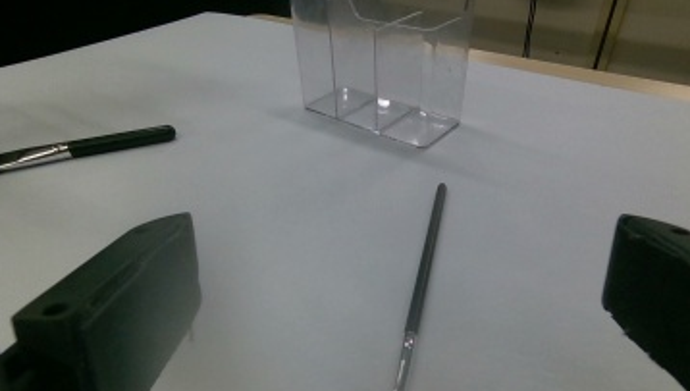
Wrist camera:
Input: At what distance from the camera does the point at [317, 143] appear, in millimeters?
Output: 317 millimeters
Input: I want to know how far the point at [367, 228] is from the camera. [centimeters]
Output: 23.6 centimeters
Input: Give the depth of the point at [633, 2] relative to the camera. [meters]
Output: 1.156 meters
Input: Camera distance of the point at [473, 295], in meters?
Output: 0.193 meters
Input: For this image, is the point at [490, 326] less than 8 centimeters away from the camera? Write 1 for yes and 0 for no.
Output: 0
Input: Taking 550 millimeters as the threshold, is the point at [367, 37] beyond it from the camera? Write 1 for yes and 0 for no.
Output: 0
